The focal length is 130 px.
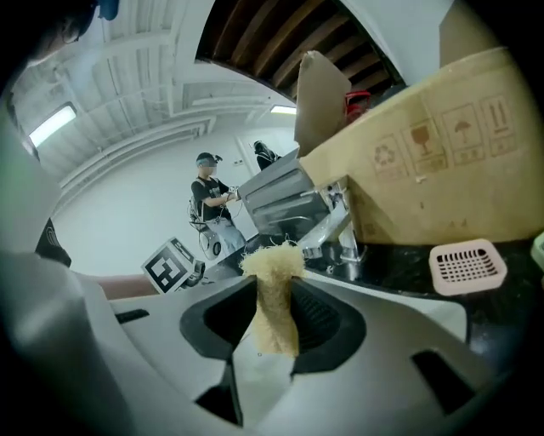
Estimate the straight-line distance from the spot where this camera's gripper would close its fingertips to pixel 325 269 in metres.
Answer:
0.204

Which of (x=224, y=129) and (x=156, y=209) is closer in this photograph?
(x=156, y=209)

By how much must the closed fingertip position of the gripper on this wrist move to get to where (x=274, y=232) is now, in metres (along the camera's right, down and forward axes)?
(0.016, 0.041, 0.629)

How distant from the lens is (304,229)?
583 mm

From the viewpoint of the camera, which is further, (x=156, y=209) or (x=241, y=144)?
(x=241, y=144)

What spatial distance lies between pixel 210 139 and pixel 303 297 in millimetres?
2938

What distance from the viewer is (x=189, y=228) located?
1.931 metres

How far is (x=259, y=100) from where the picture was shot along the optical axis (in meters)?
1.943

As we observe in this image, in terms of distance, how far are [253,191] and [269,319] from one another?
644 millimetres

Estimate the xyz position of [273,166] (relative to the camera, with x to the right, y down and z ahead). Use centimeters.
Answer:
(-0.1, -21.3, 53.9)

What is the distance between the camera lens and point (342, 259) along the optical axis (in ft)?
0.845

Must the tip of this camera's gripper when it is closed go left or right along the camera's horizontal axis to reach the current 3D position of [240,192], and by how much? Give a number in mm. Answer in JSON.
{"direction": "left", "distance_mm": 202}

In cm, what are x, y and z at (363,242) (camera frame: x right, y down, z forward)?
(21.4, 6.3, 26.9)

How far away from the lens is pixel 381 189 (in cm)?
18.0

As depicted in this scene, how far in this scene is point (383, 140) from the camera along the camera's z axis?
136 millimetres

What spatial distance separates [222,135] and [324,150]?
2.850 meters

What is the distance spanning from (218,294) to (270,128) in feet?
11.766

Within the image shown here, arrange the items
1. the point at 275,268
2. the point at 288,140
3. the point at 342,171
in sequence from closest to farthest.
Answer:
the point at 275,268 → the point at 342,171 → the point at 288,140

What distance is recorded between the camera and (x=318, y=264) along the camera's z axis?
285 millimetres

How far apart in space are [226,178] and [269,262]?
2543mm

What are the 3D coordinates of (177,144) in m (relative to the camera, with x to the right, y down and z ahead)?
(-1.764, -1.307, 1.868)

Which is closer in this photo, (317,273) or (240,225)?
(317,273)

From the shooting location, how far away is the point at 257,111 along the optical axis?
90.96 inches

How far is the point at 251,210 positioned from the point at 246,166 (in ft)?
6.832

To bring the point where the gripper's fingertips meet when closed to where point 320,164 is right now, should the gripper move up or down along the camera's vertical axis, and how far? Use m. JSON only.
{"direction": "up", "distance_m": 0.159}

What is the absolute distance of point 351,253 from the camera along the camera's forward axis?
0.780 ft

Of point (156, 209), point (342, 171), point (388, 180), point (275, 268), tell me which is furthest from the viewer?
point (156, 209)
